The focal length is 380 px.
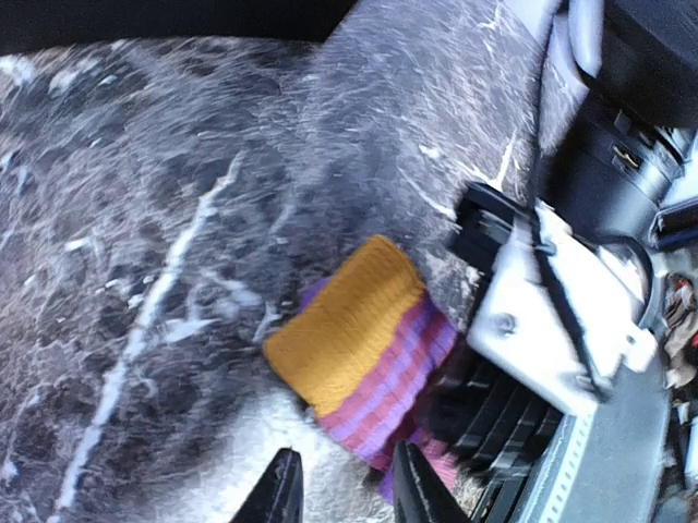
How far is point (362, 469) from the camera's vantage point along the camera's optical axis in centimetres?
16.2

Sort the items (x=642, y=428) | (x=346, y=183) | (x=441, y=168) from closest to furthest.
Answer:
(x=346, y=183), (x=441, y=168), (x=642, y=428)

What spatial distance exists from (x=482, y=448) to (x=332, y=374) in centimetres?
8.6

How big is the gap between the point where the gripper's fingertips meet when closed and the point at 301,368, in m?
0.061

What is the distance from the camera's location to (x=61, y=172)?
0.123 metres

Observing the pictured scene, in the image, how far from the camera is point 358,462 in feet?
0.532

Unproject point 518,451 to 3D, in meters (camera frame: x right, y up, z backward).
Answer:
(0.039, -0.042, -0.069)

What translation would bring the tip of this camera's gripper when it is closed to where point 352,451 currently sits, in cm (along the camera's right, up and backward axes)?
(0.4, -3.6, -6.9)

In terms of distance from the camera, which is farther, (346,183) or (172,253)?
(346,183)

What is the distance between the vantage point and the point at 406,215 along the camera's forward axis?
21.4 centimetres

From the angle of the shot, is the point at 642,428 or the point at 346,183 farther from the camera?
the point at 642,428

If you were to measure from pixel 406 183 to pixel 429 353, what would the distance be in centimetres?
10.3

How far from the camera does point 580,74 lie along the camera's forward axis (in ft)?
0.362

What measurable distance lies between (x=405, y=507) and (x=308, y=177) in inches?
6.06

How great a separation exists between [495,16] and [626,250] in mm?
463

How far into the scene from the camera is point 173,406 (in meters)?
0.129

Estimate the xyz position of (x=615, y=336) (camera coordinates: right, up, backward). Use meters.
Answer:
(0.073, -0.019, -0.080)

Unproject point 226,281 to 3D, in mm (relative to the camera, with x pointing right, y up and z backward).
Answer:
(-48, -8, -152)

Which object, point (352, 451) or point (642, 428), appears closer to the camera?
point (352, 451)

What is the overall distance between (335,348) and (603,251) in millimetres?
110

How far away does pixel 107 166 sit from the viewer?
0.441 ft

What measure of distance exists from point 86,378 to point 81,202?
0.070 metres

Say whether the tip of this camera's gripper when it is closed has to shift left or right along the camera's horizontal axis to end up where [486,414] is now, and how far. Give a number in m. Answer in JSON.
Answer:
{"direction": "right", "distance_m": 0.031}

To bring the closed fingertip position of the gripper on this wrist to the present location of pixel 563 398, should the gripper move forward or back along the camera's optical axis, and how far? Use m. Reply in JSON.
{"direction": "back", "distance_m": 0.018}

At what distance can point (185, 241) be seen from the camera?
14.7 centimetres

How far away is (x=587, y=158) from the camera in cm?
11.0

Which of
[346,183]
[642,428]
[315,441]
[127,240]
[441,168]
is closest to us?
[127,240]
